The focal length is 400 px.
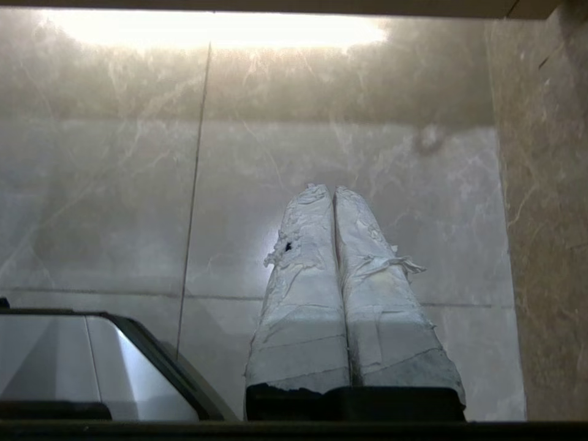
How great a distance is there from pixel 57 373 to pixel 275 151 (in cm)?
47.3

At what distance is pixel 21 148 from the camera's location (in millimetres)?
728

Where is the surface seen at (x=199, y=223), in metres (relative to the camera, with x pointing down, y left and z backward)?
(0.004, 0.165, -0.688)

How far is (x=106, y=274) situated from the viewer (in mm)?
666

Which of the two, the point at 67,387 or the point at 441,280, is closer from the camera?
the point at 67,387

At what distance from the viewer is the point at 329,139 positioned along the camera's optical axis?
72.8 centimetres

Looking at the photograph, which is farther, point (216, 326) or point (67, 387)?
point (216, 326)

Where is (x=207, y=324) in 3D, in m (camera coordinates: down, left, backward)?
(0.169, 0.142, -0.643)

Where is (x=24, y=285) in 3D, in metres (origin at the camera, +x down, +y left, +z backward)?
(0.108, 0.451, -0.661)

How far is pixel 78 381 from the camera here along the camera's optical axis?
0.402m

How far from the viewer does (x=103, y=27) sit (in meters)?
0.794

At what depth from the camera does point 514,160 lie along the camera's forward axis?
659 millimetres

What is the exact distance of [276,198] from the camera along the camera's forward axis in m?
0.699

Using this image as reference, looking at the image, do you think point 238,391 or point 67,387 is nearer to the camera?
point 67,387

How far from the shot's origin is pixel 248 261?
0.670 metres

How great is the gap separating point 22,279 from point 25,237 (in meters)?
0.072

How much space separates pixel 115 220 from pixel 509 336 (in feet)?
2.252

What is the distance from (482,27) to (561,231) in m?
0.480

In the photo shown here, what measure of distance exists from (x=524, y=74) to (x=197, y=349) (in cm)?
68.9

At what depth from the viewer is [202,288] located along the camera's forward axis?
2.160ft

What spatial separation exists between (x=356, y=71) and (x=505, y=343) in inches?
21.57
